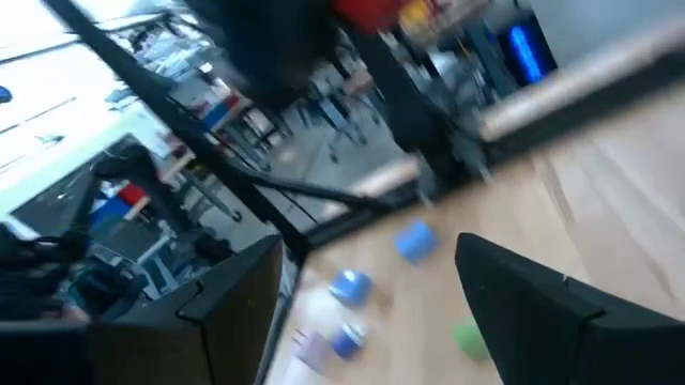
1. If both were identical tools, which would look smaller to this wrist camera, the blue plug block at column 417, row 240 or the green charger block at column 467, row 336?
the blue plug block
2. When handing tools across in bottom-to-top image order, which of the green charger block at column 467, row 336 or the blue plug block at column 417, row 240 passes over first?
the green charger block
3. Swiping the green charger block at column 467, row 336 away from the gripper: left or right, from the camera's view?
right
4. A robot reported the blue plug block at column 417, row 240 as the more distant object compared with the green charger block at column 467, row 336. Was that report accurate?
yes
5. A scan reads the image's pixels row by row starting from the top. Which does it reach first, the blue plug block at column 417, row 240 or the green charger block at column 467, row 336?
the blue plug block
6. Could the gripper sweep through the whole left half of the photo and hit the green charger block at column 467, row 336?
no
